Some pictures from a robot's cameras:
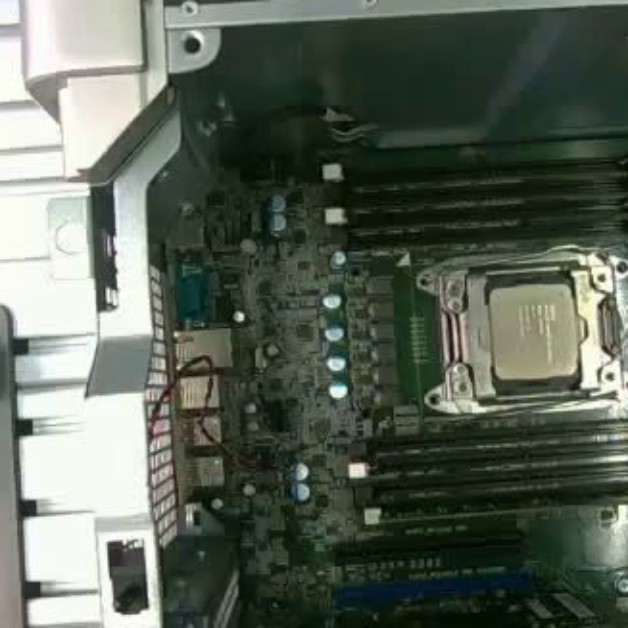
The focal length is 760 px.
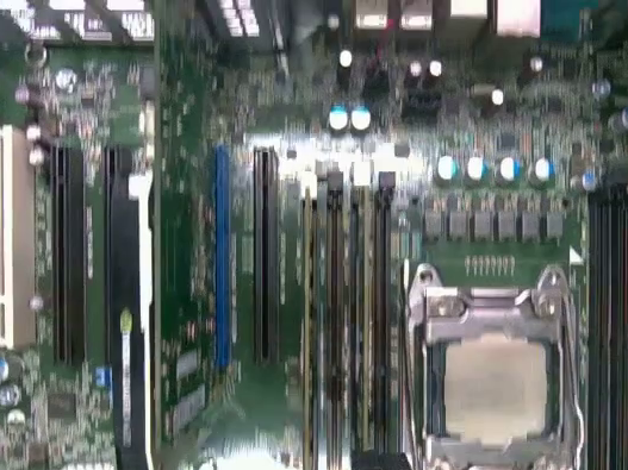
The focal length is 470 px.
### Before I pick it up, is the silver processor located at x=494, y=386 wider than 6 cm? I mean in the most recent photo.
No.

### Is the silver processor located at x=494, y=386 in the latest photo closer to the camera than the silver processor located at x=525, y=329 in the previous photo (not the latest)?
Yes.

